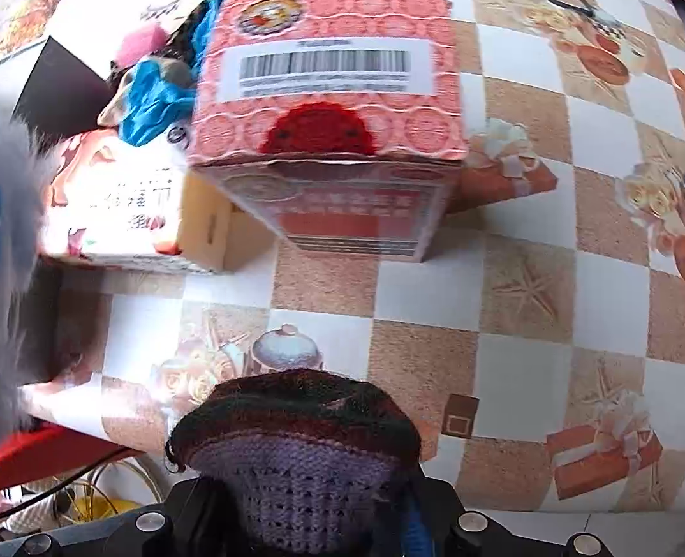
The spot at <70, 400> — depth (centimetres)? 25.8
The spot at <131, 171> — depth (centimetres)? 20.6
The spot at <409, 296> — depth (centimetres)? 24.2
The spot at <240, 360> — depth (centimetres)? 24.6
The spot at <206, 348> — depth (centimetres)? 25.1
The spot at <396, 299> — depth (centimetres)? 24.2
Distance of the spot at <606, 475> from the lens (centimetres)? 20.0
